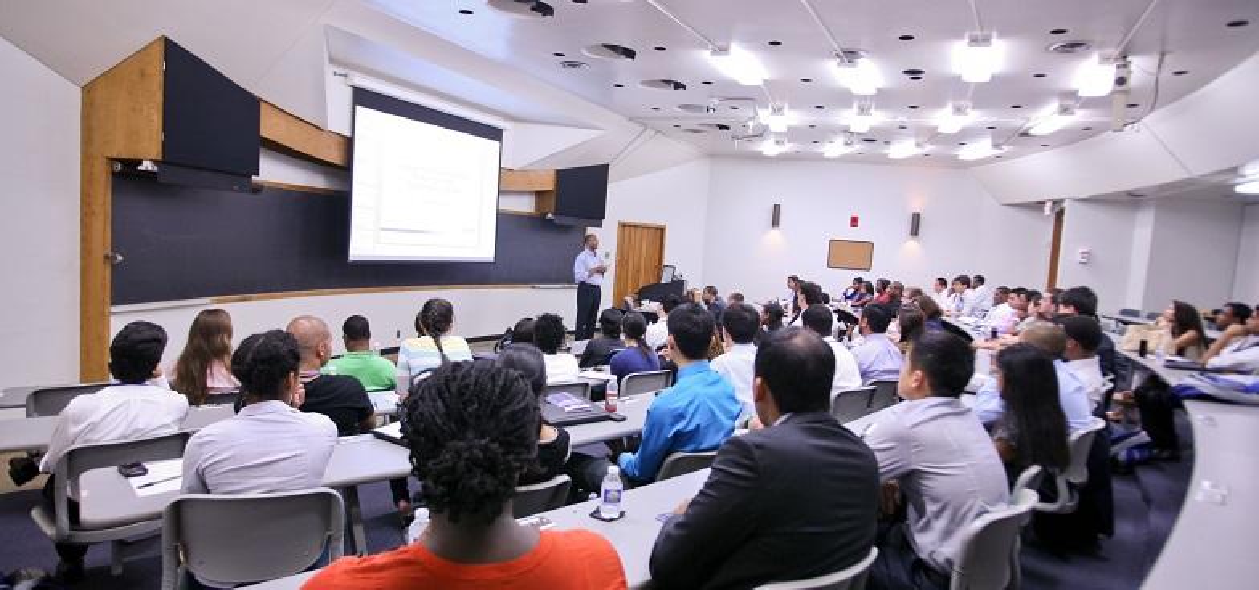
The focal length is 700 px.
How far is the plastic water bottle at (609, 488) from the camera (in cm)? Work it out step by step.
Endpoints: (612, 464), (610, 520)
True size ~ 18.5 cm
Apparent size = sqrt((612 - 610)**2 + (520 - 464)**2) = 56 px
Distance from the camera = focal length * true size / apparent size = 700 * 18.5 / 56 = 231.2 cm
